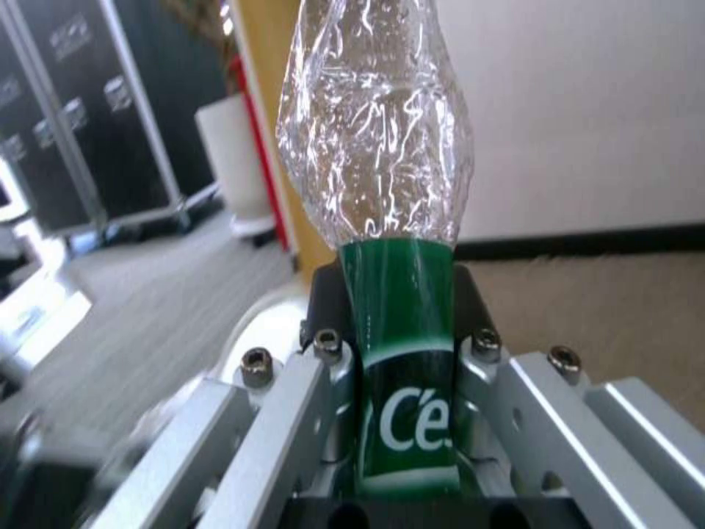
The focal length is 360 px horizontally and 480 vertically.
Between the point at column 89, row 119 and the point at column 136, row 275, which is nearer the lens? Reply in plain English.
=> It's the point at column 136, row 275.
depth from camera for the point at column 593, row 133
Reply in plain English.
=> It's about 0.76 m away.
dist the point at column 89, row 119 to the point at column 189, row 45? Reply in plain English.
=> approx 0.69 m
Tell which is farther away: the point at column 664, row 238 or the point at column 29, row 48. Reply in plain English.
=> That's the point at column 29, row 48.
